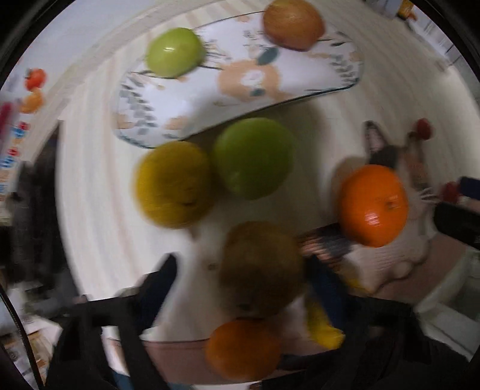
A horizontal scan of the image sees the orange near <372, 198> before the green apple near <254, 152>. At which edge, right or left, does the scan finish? Left.
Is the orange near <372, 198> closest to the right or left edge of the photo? Right.
